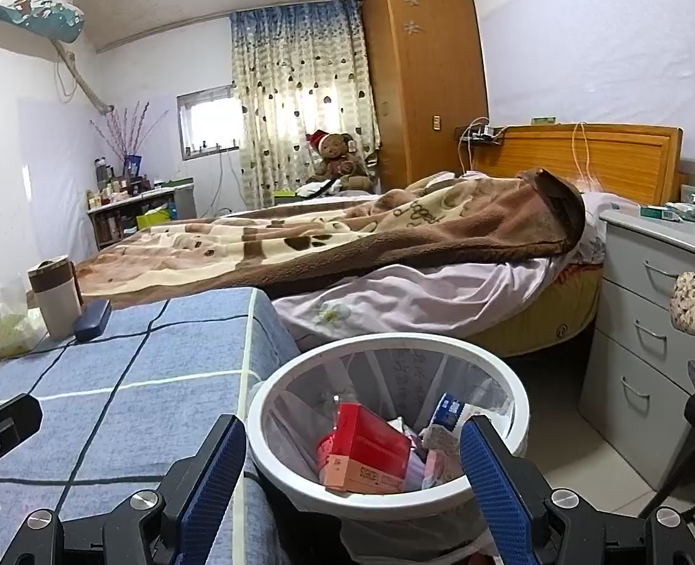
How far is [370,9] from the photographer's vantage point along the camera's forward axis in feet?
7.306

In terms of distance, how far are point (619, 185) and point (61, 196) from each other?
9.531 feet

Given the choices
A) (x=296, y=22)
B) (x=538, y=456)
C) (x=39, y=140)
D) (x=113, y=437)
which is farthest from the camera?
(x=296, y=22)

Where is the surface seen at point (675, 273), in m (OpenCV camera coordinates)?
(0.653, -0.041, 0.566)

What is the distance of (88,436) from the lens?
0.973 ft

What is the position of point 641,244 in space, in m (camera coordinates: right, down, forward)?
(0.630, -0.101, 0.657)

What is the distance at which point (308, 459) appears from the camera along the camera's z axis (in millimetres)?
348

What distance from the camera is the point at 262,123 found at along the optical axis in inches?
105.61

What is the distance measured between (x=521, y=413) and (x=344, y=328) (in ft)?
1.600

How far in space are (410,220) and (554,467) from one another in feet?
2.674

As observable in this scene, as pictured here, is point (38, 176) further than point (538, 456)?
Yes

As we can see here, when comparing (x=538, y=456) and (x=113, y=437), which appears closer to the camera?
(x=113, y=437)

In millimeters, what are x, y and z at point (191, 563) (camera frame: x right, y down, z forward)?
(-35, 60, 63)

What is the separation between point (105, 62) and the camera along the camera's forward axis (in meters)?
2.342

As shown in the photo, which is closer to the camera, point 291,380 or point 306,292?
point 291,380

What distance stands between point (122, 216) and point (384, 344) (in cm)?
271.0

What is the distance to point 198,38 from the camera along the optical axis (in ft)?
8.005

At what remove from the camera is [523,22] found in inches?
59.55

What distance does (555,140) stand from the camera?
4.601ft

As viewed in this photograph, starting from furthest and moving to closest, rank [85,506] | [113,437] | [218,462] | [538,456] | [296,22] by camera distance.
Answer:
[296,22] > [538,456] > [113,437] > [85,506] > [218,462]

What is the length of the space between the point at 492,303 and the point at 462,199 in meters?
0.469

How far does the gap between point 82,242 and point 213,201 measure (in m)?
1.057

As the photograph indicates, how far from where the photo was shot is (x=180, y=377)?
0.390 metres
